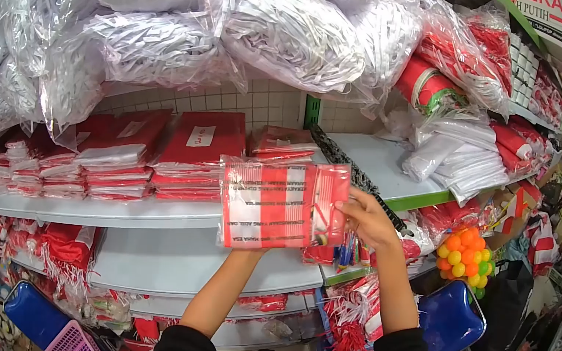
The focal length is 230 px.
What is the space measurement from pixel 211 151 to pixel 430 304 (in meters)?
1.157

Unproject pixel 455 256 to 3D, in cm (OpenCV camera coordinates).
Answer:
(68.9, 33.0, 65.5)

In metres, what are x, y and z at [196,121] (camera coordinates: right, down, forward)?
(-0.222, -0.139, 0.550)

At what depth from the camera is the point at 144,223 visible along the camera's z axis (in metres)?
0.423

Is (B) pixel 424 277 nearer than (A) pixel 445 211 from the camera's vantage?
No

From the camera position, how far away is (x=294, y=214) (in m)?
0.360

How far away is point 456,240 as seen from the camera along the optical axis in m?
0.665

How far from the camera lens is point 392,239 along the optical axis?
32.3cm

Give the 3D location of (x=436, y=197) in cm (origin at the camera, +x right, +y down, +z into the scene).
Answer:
(45.6, 7.0, 54.6)

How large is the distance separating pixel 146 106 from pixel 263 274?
0.674m

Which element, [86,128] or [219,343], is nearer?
[86,128]

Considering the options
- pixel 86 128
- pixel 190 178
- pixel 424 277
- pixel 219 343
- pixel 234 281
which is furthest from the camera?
pixel 424 277

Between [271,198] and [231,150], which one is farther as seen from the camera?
[231,150]

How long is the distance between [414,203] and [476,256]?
1.542 ft

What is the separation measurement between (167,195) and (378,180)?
515 millimetres

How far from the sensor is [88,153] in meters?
0.365

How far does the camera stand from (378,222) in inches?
13.06

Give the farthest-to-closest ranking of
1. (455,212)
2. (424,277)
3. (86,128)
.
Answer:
1. (424,277)
2. (455,212)
3. (86,128)

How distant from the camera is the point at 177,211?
0.439 m

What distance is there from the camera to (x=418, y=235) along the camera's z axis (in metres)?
0.684

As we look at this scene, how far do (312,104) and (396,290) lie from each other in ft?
1.887

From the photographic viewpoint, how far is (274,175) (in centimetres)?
34.8

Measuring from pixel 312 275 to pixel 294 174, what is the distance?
1.597ft
